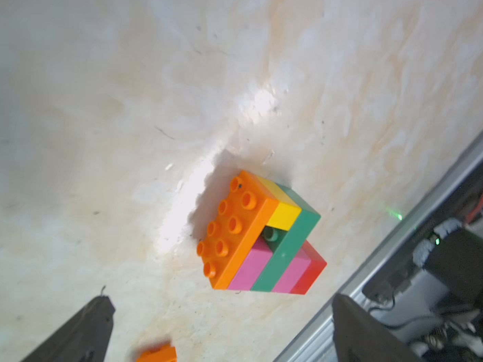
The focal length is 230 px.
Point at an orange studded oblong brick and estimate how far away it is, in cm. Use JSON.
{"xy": [246, 210], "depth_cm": 13.3}
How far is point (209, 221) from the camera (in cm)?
15.8
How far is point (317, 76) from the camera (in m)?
0.139
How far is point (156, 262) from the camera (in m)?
0.158
